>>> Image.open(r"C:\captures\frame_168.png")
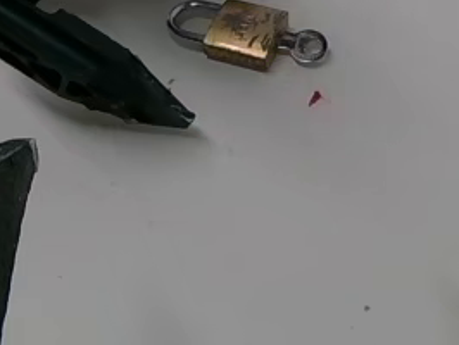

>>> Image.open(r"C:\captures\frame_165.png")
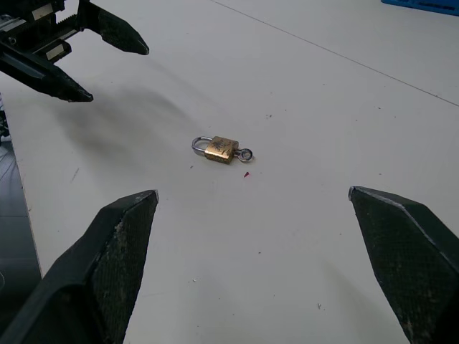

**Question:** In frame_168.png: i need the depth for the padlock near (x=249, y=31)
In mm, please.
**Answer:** 226

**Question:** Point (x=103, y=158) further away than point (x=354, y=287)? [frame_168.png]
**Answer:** Yes

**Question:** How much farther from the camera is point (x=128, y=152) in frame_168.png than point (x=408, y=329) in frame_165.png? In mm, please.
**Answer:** 141

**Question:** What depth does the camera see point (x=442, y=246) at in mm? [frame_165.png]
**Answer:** 61

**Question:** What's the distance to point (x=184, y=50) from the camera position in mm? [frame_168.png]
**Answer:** 234

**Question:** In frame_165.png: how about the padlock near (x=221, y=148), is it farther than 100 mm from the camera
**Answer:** Yes

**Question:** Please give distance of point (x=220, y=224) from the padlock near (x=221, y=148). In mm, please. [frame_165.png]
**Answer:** 71

